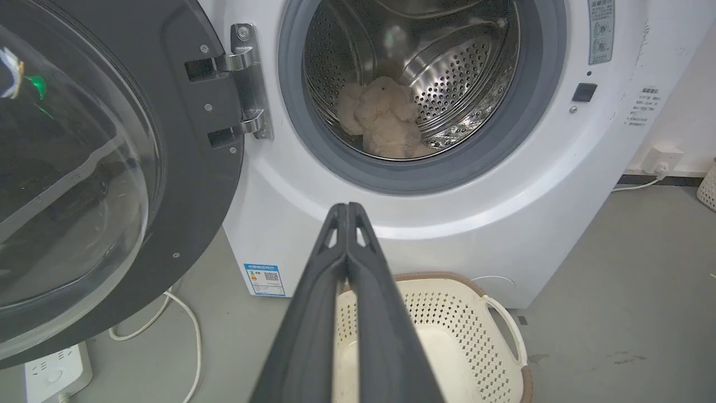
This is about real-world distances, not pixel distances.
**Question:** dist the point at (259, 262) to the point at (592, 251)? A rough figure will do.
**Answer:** About 87cm

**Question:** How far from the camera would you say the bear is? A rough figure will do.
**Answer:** About 59cm

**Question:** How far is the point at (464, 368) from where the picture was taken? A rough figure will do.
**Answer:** About 50cm

